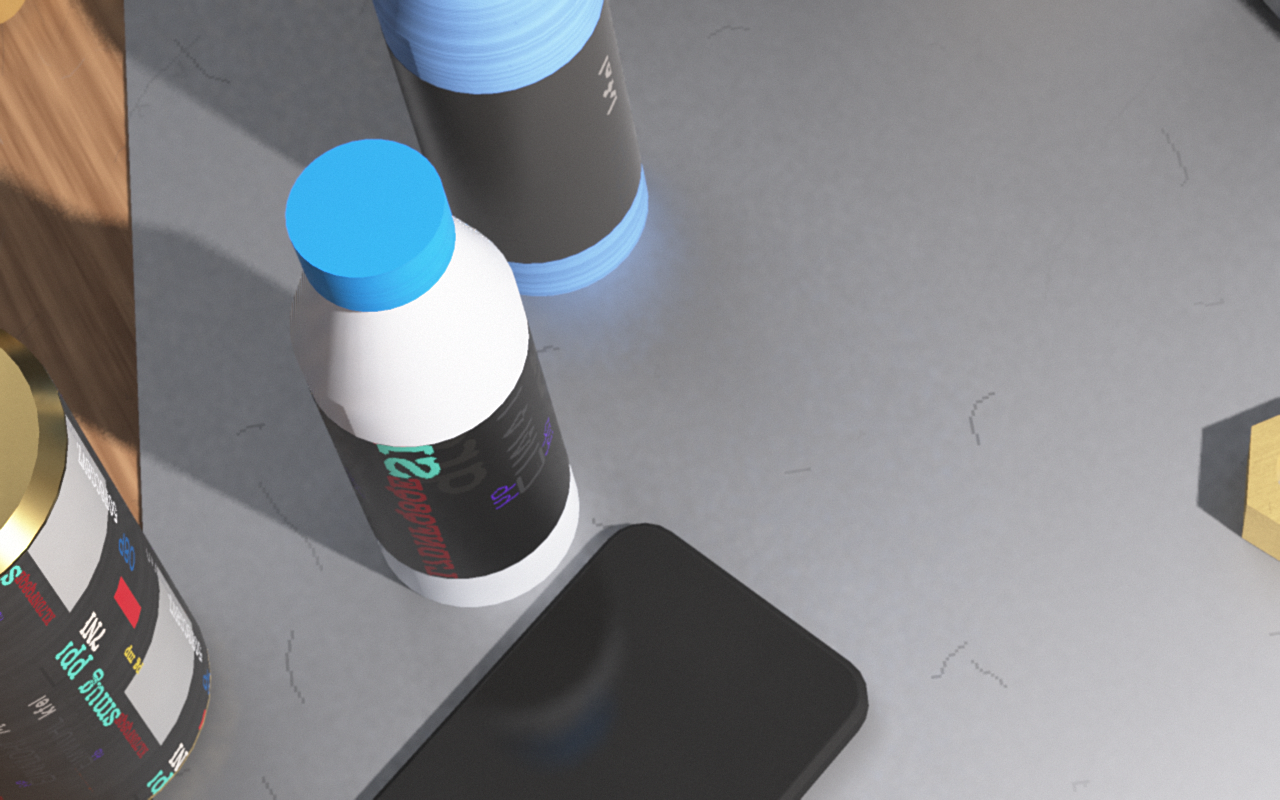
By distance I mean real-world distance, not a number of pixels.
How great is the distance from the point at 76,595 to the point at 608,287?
17.1 cm

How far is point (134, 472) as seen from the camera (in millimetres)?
702

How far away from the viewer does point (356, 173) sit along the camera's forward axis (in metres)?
0.573

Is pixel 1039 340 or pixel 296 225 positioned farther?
pixel 1039 340

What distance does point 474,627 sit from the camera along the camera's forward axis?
0.672 m

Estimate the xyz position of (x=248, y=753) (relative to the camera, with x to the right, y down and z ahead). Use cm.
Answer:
(-8.5, 7.7, 66.4)

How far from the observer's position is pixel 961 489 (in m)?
0.675

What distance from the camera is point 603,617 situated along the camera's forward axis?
2.168 ft

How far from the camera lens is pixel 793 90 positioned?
2.389 ft

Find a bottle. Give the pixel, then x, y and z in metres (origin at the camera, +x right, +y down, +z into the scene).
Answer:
(427, 378), at (-0.041, -0.004, 0.589)

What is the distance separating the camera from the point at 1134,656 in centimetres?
65.2

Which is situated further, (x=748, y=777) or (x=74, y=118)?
(x=74, y=118)

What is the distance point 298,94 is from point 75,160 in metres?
0.056

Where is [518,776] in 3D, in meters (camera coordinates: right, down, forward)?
(-0.026, 0.079, 0.646)

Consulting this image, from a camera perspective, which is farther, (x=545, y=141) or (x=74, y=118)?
(x=74, y=118)

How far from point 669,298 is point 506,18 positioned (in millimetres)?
108

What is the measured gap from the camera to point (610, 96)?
26.09 inches
